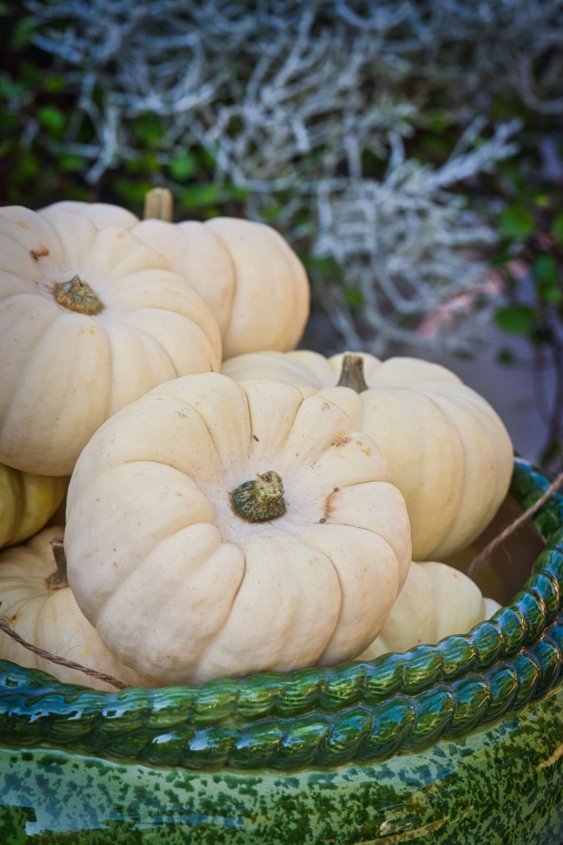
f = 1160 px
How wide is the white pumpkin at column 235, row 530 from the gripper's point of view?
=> 9.3 cm
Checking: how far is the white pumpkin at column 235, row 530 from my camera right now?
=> 32.4 cm
